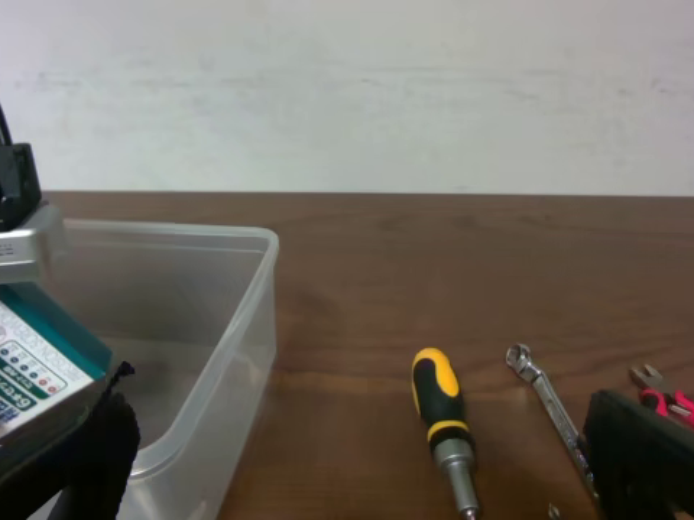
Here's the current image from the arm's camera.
From the fingertips, the nearer of the container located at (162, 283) and the screwdriver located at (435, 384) is the screwdriver.
The metal wrench lies ahead of the gripper tips, along the gripper axis, by 8.1 inches.
Compared with the jaws, the metal wrench is off to the right.
